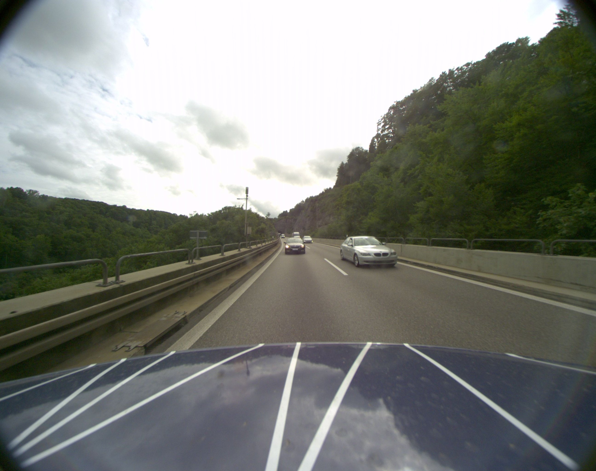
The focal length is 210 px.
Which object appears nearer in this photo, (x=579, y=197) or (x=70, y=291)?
(x=579, y=197)

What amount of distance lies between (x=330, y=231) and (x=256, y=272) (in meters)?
57.4

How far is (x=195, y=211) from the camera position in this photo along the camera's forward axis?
7319 centimetres

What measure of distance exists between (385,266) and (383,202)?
54.4ft

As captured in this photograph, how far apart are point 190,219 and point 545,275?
78614 millimetres

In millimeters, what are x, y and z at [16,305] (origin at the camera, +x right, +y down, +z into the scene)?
(-60984, 14539, 45197)

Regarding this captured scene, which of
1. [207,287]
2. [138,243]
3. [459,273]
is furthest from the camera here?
[138,243]

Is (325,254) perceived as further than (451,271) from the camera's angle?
Yes

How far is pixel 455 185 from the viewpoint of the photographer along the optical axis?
11.2 meters

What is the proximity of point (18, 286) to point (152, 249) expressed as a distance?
66.3 m

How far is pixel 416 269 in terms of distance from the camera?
9.35m

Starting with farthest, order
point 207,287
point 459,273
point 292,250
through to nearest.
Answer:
point 292,250 > point 459,273 > point 207,287

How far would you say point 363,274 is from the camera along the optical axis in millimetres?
8712

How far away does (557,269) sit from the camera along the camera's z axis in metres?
4.96

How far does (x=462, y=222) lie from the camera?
11786 mm

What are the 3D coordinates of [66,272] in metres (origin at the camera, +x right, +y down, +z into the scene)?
(-45.35, 6.68, 40.75)

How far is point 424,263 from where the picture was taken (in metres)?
10.1

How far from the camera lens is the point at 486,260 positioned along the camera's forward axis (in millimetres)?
6843

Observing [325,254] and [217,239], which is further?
[217,239]

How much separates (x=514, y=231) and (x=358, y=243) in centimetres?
700

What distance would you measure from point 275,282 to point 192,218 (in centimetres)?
7317

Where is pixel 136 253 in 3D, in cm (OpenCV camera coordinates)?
(-4391, 426, 5657)

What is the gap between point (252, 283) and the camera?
7669 millimetres
